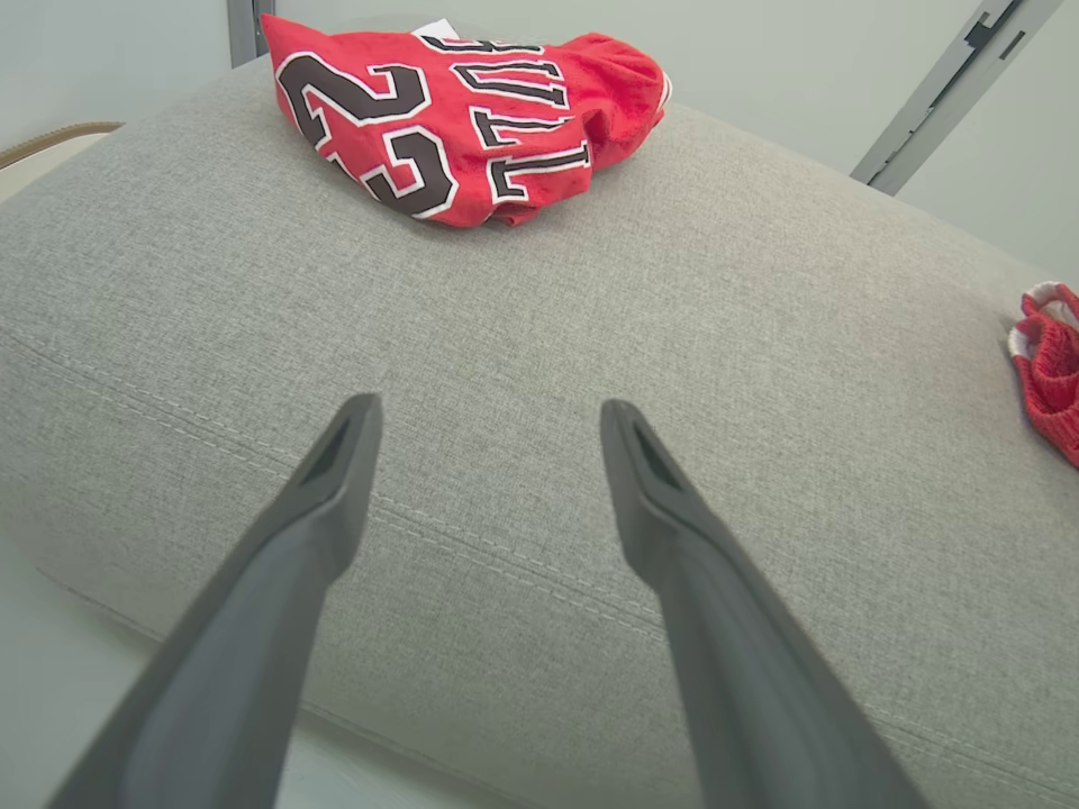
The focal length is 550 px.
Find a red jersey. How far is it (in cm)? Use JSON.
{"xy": [463, 118], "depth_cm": 25.9}
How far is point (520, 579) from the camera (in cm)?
21.2
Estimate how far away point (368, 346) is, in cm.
23.1
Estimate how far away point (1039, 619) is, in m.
0.22
